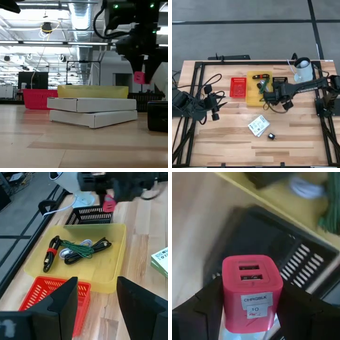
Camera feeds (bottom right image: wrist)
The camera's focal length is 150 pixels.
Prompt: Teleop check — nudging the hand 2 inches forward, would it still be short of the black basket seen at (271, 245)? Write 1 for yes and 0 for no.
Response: 1

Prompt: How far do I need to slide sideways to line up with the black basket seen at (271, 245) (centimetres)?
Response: 4.3 right

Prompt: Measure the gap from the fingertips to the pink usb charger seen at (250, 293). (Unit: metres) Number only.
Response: 0.031

